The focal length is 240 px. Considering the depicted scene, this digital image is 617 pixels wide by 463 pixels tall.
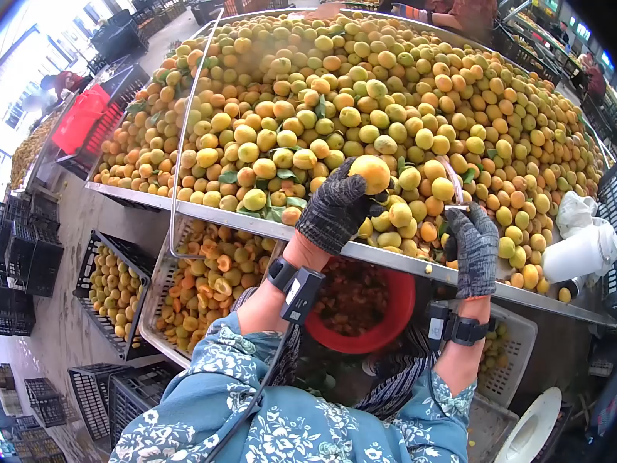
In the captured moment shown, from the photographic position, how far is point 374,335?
58.1 centimetres

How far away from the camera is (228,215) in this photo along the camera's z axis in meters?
0.430

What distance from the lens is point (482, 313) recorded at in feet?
0.750

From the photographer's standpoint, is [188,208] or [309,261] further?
[188,208]

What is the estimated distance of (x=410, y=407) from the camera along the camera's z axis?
264 mm

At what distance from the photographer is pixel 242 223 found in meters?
0.423

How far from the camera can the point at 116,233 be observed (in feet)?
3.169

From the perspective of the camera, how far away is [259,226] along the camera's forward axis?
417 millimetres

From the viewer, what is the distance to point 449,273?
348 mm

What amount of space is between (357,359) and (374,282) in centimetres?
29.2

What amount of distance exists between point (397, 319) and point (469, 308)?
1.067 feet

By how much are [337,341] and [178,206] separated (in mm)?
506

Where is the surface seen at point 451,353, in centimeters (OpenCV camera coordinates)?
(20.1, 16.4, 25.3)

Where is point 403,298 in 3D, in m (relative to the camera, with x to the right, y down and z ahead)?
(0.244, 0.167, 0.553)

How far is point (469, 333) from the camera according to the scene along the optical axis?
232 millimetres

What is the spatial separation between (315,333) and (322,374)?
271 mm

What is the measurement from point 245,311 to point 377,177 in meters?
0.246

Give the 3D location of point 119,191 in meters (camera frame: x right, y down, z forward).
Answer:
(-0.517, -0.121, 0.495)

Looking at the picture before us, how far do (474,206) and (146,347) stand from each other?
1.048 m
